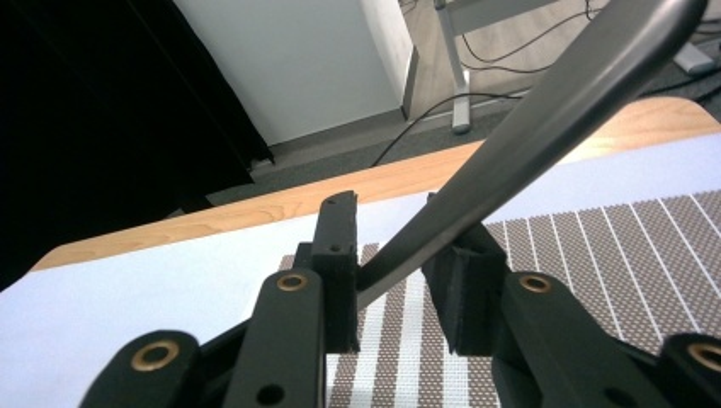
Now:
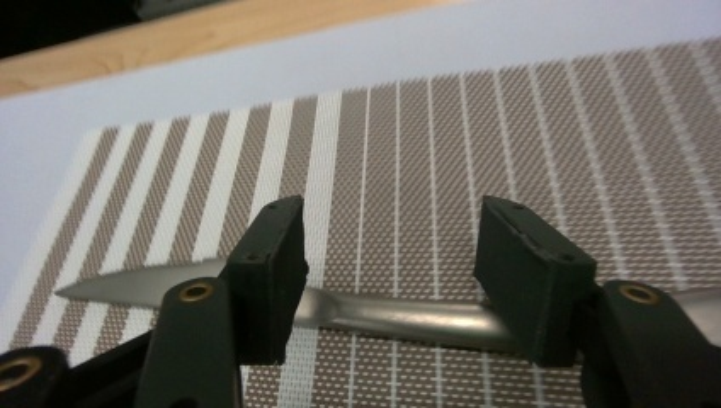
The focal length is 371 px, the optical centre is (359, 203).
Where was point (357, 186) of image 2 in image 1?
hidden
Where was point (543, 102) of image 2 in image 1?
[618, 230]
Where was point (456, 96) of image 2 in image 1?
[550, 227]
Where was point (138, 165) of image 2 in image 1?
hidden
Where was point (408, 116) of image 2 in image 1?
[516, 242]
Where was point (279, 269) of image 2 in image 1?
on the gripper
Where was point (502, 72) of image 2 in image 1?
[582, 211]
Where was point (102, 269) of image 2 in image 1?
hidden
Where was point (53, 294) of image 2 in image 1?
hidden
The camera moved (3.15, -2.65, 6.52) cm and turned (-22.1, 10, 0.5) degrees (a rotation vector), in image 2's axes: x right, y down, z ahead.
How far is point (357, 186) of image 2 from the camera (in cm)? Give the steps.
Same point in image 1: hidden, so can't triangulate
Estimated depth ~ 13.9 cm
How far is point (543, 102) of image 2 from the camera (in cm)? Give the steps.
Same point in image 1: (618, 230)
Lens distortion: small
With the camera's turn undone = (618, 230) rotated by (22.1, -10, -0.5) degrees = (540, 85)
Shift in y = 85 - 102 = -17 px
Pixels from centre = 85 - 203 = -118 px
Depth = (focal length * move down - pixels from centre * move ahead) / shift = (371 * (-2.65) - (-118) * 6.52) / (-17) = (-983.15 - (-769.36)) / (-17) = -213.79 / (-17) = 12.6 cm
